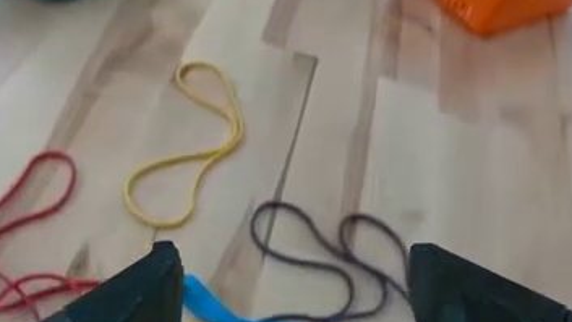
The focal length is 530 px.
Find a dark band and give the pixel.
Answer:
(354, 296)

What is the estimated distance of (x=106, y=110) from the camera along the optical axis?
30.4 cm

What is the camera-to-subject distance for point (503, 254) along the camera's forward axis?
11.69 inches

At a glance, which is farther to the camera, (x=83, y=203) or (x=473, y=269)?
(x=83, y=203)

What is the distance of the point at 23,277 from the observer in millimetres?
230

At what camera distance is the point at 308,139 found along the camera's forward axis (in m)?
0.32

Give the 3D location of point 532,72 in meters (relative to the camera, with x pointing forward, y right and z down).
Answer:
(0.413, 0.187, -0.068)

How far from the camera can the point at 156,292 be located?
82 millimetres

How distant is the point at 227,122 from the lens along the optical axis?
0.32 meters

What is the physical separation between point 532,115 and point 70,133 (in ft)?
1.01

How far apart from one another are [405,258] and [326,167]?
69 mm

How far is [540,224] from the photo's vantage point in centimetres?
31.6

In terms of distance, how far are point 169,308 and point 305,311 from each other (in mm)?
170

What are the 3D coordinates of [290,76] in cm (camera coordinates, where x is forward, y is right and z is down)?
(35.5, 0.3, -5.6)

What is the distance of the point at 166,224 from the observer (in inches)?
10.36

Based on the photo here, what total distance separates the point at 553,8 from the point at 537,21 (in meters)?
0.01

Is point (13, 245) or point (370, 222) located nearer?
point (13, 245)

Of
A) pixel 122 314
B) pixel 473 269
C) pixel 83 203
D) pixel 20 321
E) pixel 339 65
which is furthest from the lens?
pixel 339 65
